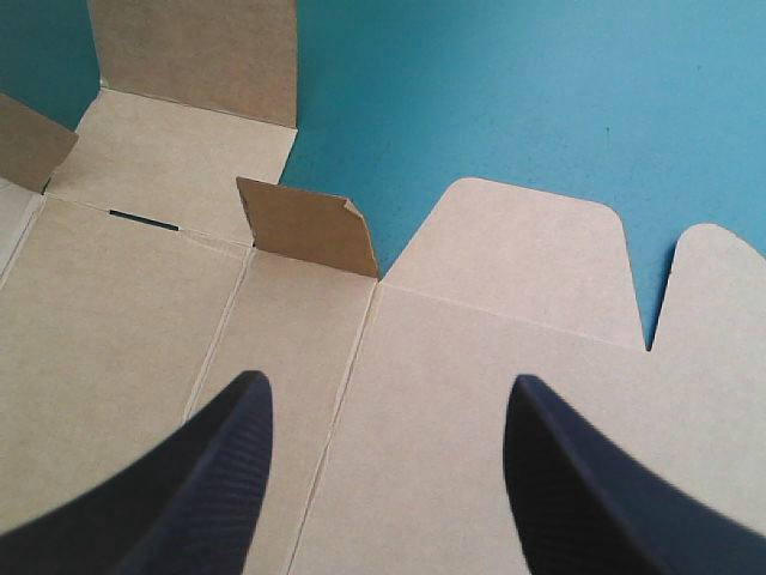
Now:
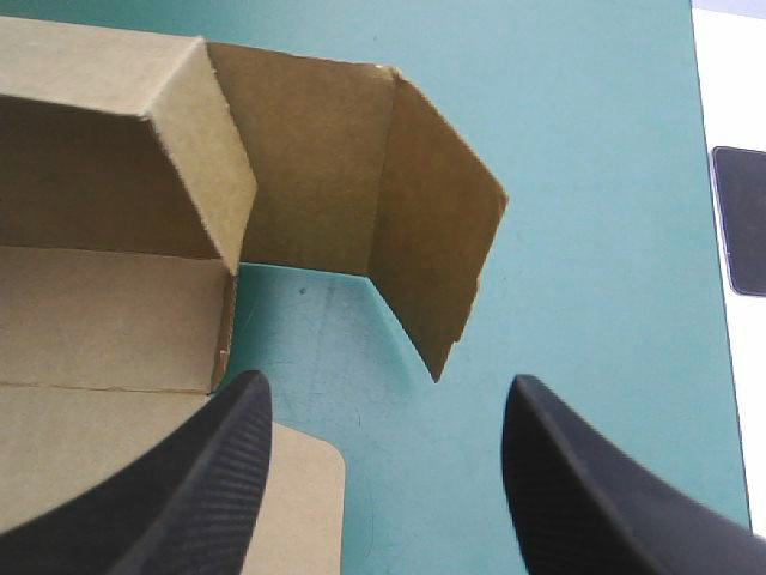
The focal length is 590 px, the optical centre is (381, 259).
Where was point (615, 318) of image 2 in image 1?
out of view
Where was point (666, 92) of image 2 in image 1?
out of view
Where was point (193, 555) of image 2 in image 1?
on the gripper
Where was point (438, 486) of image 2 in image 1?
out of view
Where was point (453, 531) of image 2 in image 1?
out of view
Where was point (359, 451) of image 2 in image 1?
hidden
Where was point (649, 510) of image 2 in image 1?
on the gripper
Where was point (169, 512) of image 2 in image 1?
on the gripper
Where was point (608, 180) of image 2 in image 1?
out of view
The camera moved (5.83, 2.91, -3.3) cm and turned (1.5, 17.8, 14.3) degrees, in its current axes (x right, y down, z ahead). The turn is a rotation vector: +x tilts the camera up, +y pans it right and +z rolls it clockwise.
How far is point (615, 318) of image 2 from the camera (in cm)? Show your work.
Same point in image 1: out of view, so can't triangulate
Depth ≈ 46.7 cm
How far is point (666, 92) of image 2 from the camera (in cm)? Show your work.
Same point in image 1: out of view, so can't triangulate
Depth ≈ 55.5 cm
